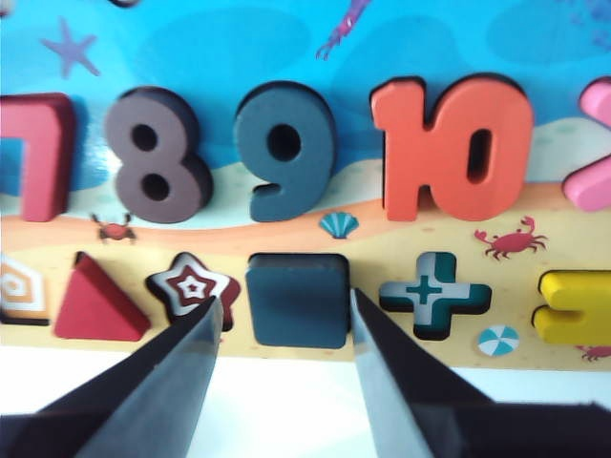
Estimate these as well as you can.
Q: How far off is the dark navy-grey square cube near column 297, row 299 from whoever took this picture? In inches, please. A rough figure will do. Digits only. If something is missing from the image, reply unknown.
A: 6
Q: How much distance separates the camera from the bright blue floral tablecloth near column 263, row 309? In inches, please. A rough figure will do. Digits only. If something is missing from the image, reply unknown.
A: unknown
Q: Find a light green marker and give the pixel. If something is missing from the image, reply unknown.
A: unknown
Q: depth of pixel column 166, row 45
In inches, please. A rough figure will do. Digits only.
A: 5
